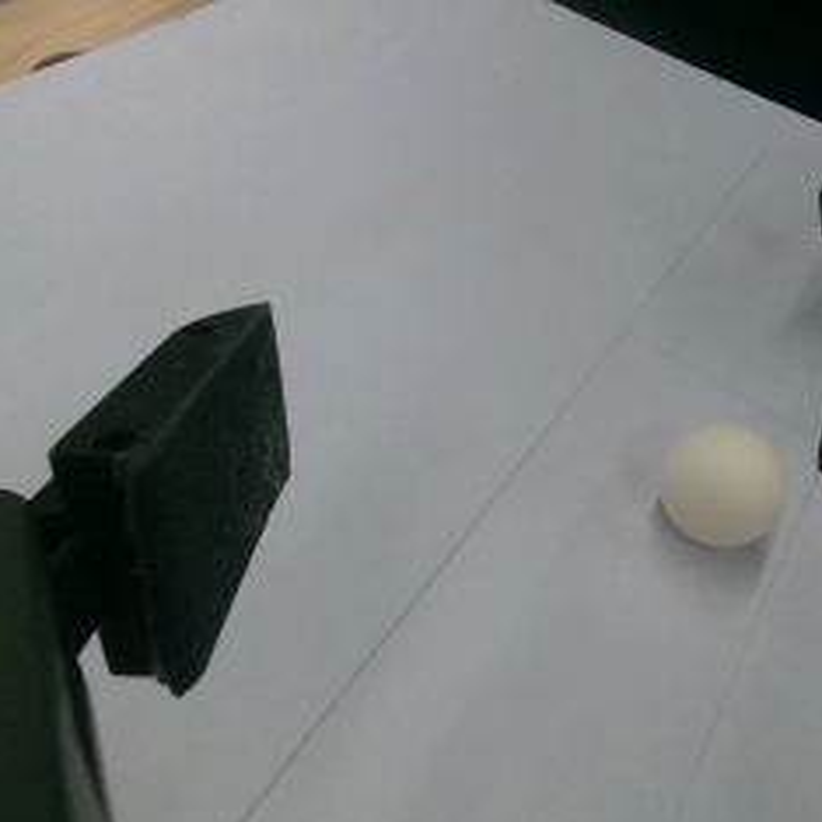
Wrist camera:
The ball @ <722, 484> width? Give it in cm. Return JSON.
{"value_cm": 3.9}
